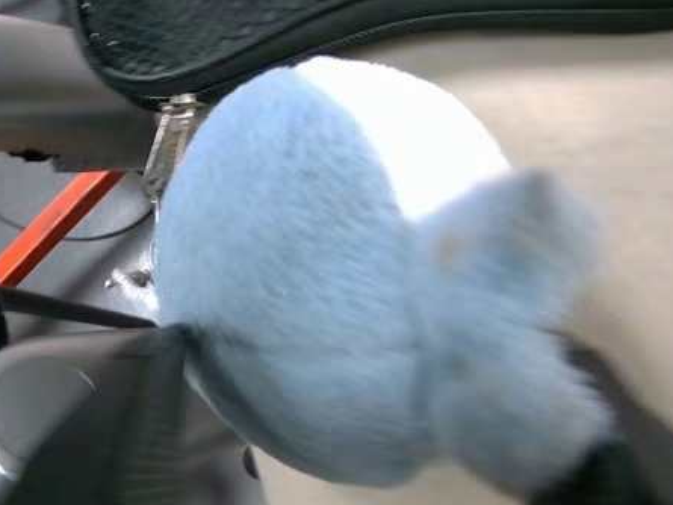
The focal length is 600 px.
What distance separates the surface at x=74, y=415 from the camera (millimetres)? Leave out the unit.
75
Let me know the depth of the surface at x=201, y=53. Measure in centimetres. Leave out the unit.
17.6
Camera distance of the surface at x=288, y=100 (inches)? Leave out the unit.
3.7
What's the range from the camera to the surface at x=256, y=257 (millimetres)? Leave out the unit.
87
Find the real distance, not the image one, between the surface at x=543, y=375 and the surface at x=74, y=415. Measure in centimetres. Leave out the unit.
5.8
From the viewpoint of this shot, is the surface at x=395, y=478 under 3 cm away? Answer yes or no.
No.
